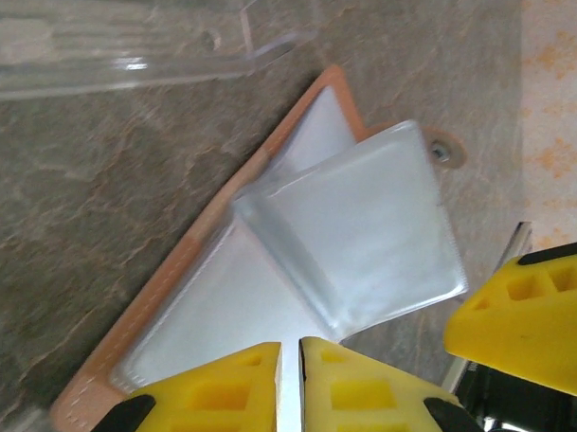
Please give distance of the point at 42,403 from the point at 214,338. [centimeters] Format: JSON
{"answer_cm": 4.7}

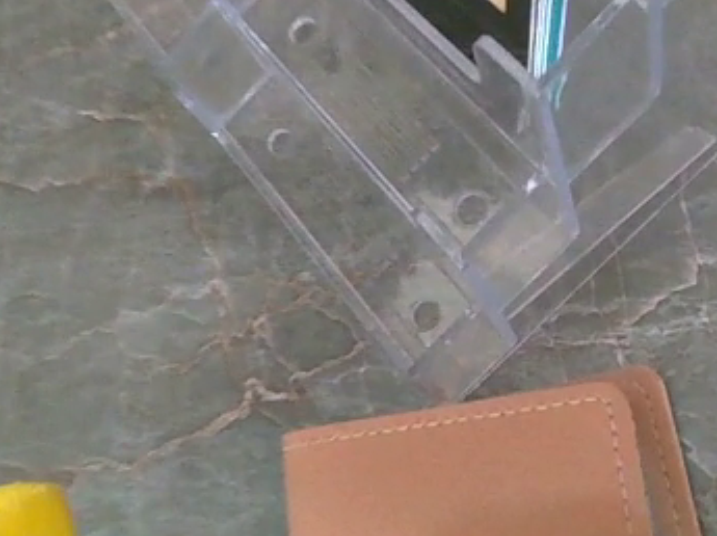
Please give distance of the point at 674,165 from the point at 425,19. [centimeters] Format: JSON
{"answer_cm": 6.8}

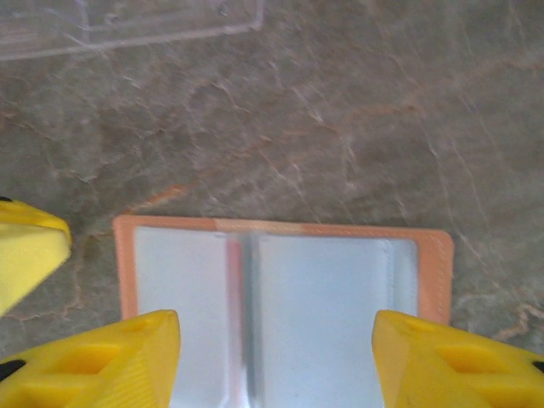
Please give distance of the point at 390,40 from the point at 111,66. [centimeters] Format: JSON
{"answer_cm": 13.8}

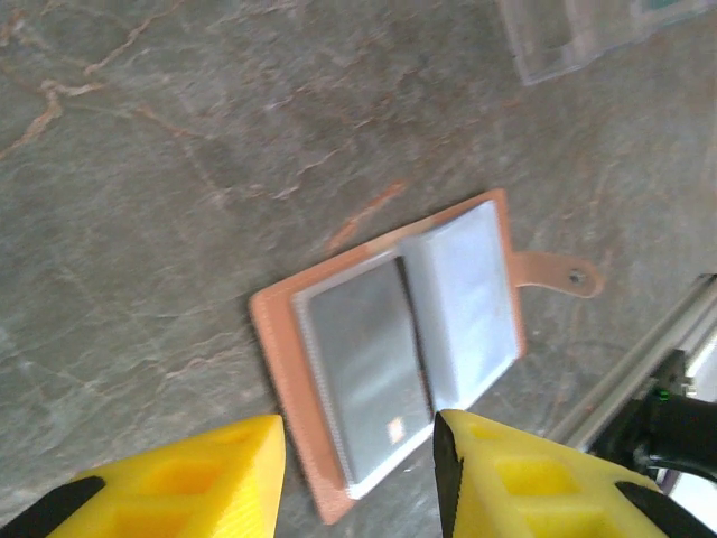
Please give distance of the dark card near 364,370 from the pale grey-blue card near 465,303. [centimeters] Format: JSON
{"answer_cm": 6.7}

